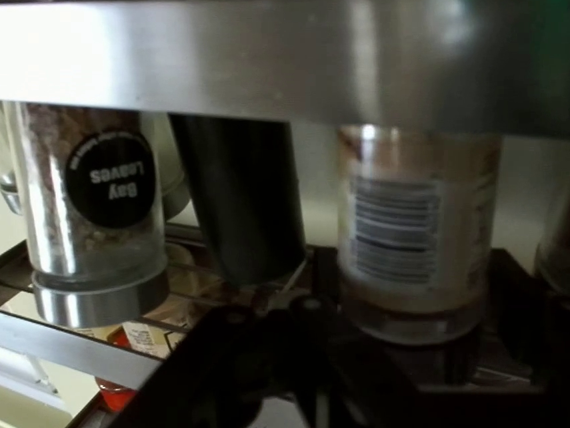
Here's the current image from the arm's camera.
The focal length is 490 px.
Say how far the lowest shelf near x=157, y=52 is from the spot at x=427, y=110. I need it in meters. It comes to 0.062 meters.
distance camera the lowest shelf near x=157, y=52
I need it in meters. About 0.112 meters.
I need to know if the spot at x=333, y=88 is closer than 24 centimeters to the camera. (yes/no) yes
